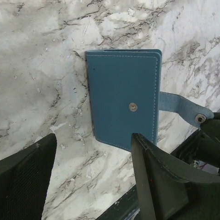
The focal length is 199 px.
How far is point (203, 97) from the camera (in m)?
0.463
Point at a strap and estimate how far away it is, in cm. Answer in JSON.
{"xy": [177, 103], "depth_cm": 18.1}
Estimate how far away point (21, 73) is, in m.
0.166
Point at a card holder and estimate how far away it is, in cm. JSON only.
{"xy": [122, 98], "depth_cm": 19.6}
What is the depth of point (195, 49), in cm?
36.9
